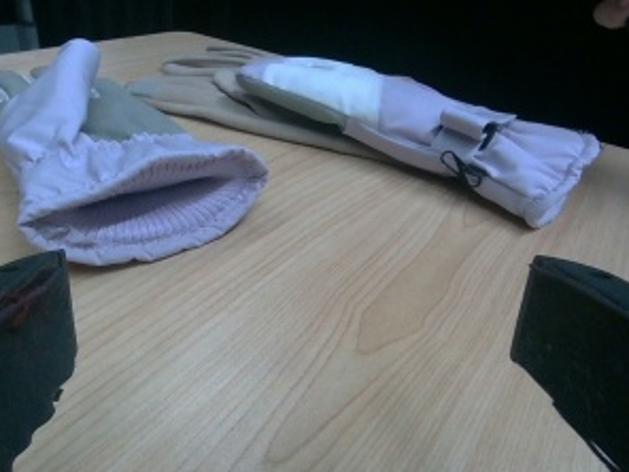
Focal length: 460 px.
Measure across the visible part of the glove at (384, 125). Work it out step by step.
True span ≈ 22.7 cm
Endpoints: (238, 81), (573, 184)
Apparent span = √((573 − 238)² + (184 − 81)²) = 350 px
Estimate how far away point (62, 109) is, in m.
0.238
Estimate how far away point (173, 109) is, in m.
0.368
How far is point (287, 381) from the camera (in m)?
0.161
